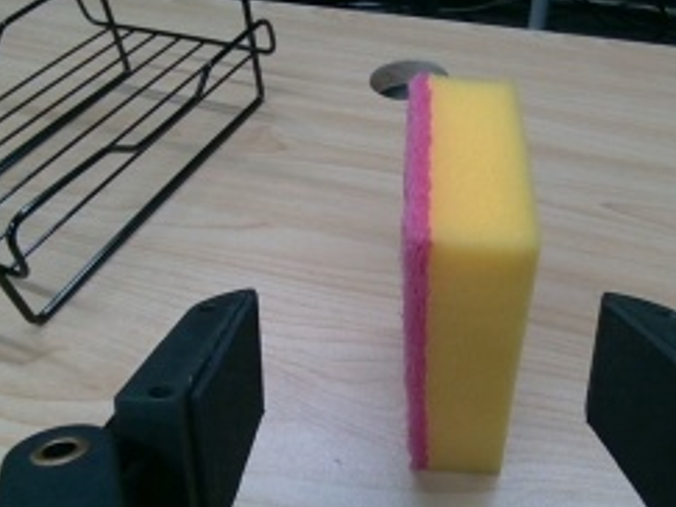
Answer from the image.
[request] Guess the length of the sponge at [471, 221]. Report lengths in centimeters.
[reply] 12.3 cm
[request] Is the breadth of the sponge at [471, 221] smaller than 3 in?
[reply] yes
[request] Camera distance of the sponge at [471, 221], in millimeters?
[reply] 130 mm
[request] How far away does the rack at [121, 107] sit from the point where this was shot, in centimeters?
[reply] 37.8 cm
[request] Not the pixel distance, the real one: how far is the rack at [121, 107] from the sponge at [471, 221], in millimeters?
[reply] 326 mm
